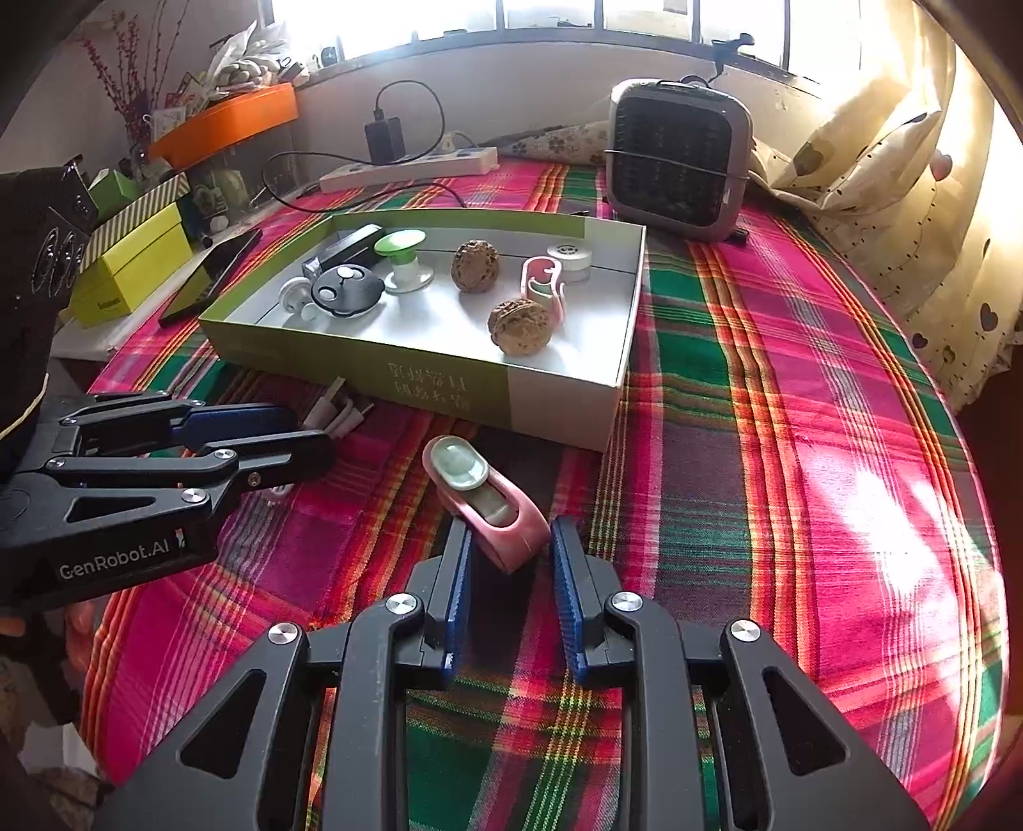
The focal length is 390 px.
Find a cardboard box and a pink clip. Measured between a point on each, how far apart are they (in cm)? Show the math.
Cardboard box: at (541, 388), depth ≈ 13.0 cm
Pink clip: at (516, 541), depth ≈ 11.2 cm
Gap across the image ≈ 4.7 cm
Depth gap = 13.0 − 11.2 = 1.8 cm
Straight-line distance = √(gap across the image² + depth gap²) = √(4.7² + 1.8²) = 5.0 cm
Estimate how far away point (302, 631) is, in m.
0.066
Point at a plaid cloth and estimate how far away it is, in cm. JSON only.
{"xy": [786, 474], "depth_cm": 13.5}
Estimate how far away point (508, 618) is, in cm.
11.2
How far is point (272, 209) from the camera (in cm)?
47.5
